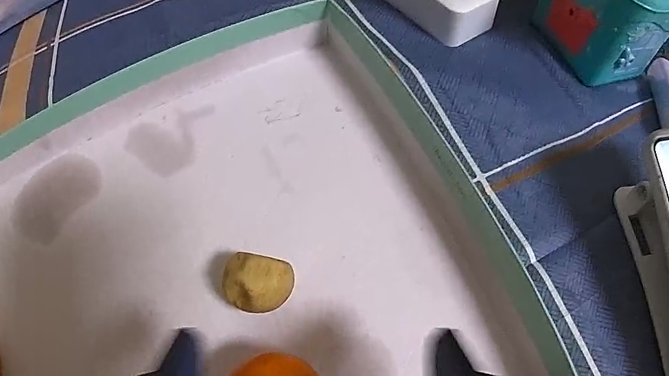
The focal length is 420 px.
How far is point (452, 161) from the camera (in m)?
0.160
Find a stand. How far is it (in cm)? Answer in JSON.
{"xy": [650, 263], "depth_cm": 16.4}
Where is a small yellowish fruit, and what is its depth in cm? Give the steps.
Pixel: (258, 281)
Edge pixels: (221, 276), (292, 291)
Apparent size = √((292 − 221)² + (291 − 276)²) = 73 px
Actual size ≈ 2.7 cm
Depth = focal length × actual size / apparent size = 420 × 2.7 / 73 = 15.5 cm
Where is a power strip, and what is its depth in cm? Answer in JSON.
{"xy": [465, 16], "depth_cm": 21.4}
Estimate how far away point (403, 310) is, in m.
0.164
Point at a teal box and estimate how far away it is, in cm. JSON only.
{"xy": [606, 9], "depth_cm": 16.9}
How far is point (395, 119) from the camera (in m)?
0.187
